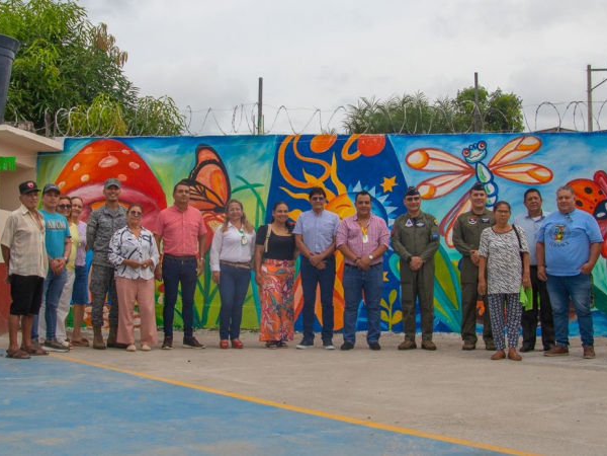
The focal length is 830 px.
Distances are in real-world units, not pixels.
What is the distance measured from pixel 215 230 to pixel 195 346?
61.8 inches

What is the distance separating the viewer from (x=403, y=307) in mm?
9281

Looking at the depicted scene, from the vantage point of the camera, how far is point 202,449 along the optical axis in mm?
4375

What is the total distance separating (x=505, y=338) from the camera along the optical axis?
27.9 feet

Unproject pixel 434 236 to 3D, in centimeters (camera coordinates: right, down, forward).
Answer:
(146, 10, 927)

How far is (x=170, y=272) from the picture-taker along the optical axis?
9.23m

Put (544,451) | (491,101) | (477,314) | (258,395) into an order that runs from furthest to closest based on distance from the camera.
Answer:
(491,101) > (477,314) > (258,395) > (544,451)

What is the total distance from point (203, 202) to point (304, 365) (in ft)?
12.8

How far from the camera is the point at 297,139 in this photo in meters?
10.9

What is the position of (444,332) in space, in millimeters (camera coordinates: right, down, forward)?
(1785, 1324, 10500)

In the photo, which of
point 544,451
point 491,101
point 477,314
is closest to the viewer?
point 544,451

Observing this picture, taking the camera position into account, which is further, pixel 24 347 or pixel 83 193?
pixel 83 193

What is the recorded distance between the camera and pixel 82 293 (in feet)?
31.2

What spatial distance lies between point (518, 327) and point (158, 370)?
3662 mm

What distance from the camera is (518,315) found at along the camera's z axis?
8.47 metres

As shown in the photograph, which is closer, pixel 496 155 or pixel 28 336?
pixel 28 336

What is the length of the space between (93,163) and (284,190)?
106 inches

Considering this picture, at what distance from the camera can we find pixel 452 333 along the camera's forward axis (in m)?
10.5

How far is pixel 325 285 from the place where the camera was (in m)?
9.40

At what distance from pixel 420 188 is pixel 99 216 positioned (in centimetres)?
403

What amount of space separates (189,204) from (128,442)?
6651mm

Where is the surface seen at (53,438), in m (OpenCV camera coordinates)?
(-1.38, 1.15, 4.57)

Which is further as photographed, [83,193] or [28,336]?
[83,193]
